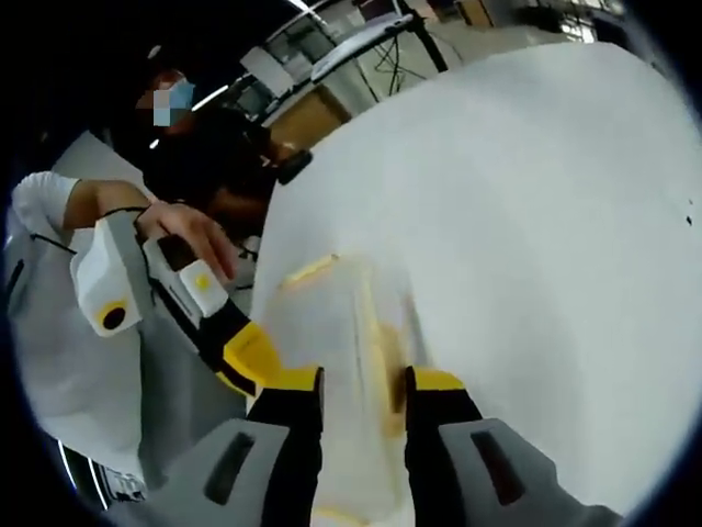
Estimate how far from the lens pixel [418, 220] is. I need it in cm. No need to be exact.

Around 23 centimetres.

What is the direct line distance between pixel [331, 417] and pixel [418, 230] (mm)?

Around 202 millimetres.

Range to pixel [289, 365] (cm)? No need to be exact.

Around 25 centimetres.

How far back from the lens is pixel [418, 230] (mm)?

Around 222 millimetres.

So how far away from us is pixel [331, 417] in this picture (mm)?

Around 187 millimetres.

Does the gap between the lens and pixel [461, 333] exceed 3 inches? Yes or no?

Yes.

